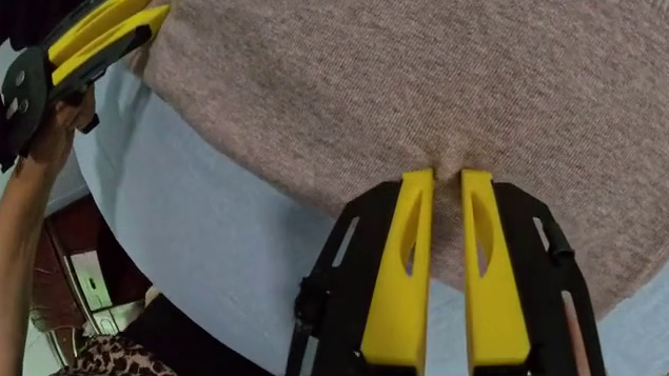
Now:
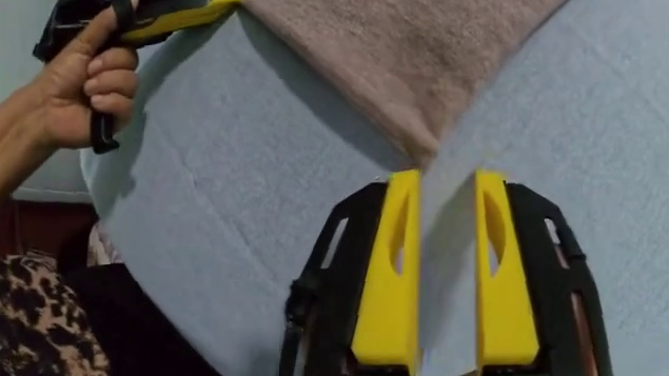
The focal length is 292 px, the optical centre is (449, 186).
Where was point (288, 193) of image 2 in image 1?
[255, 299]
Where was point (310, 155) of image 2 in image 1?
[260, 283]
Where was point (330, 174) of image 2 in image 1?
[276, 297]
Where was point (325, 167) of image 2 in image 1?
[272, 293]
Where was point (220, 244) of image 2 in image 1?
[225, 312]
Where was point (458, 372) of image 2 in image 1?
out of view
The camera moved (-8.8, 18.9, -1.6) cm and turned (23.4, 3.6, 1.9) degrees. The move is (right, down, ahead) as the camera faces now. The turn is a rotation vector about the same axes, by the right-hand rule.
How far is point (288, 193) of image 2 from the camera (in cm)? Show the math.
In image 1: (255, 299)
Lens distortion: too large to triangulate
Depth ≈ 17.1 cm
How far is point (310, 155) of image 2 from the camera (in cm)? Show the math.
In image 1: (260, 283)
Lens distortion: too large to triangulate
Depth ≈ 17.1 cm
